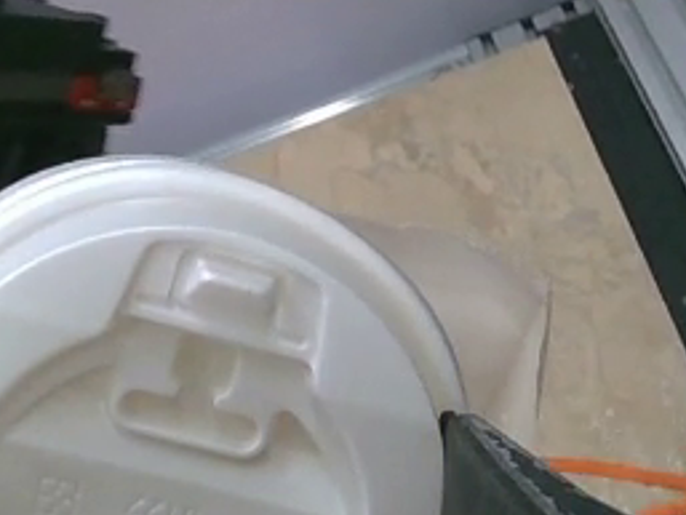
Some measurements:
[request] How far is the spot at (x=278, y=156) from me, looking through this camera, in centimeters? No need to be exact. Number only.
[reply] 75
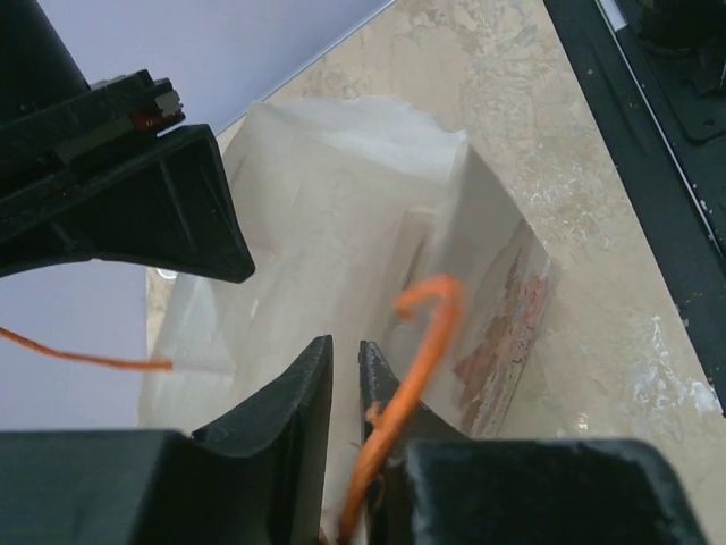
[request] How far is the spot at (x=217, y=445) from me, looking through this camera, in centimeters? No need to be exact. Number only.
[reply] 7
